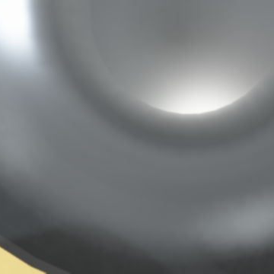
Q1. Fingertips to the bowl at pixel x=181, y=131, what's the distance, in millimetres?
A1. Roughly 42 millimetres.

